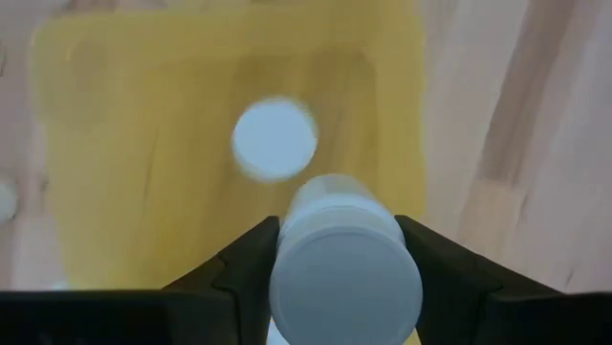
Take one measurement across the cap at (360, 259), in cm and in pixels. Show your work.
Physical size ≈ 3.2 cm
Opposite edges: (276, 259), (412, 259)
Size in pixels = 412 - 276 = 136 px
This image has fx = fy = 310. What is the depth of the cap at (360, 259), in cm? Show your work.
Depth = focal length * physical size / size in pixels = 310 * 3.2 / 136 = 7.3 cm
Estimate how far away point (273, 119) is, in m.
0.139
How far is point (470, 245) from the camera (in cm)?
21.6
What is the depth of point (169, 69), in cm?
20.9
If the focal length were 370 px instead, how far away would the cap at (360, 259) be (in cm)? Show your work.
Depth = focal length * physical size / size in pixels = 370 * 3.2 / 136 = 8.7 cm
